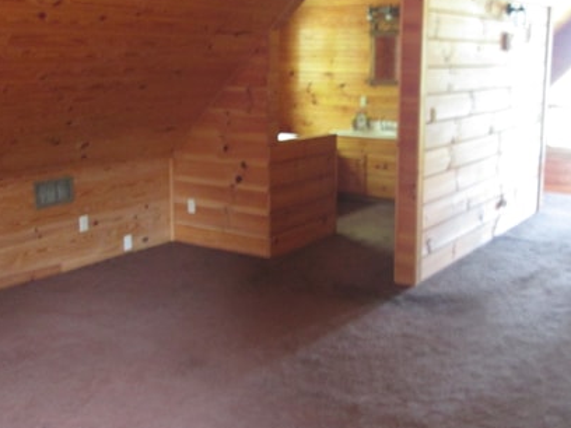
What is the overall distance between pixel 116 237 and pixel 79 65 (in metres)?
1.64

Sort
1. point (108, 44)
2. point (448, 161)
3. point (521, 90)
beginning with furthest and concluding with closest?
point (521, 90) → point (448, 161) → point (108, 44)

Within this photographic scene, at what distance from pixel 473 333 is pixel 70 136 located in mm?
2567

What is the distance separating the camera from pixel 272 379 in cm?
321

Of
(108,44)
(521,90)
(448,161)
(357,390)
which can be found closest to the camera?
(357,390)

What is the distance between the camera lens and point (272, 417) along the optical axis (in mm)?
2887

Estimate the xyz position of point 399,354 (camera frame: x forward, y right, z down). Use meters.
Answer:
(3.49, 0.54, 0.66)

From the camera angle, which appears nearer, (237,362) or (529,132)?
(237,362)

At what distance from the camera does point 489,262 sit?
5.03m

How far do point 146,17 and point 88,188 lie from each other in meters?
1.52

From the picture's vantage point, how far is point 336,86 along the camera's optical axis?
24.3ft

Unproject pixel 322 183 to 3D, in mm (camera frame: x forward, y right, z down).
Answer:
(5594, 283, -231)

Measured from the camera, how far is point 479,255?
5.20 meters

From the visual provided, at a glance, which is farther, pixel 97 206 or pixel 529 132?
pixel 529 132

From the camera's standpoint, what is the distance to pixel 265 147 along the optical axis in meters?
4.97

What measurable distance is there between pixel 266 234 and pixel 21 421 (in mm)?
2494

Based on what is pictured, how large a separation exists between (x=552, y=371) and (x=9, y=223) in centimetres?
310

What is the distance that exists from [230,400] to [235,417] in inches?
5.6

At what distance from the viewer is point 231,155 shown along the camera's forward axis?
513 cm

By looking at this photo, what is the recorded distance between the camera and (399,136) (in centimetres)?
434

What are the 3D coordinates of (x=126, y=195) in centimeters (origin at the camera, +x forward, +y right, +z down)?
(513, -111, -13)

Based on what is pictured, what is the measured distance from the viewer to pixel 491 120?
544 centimetres
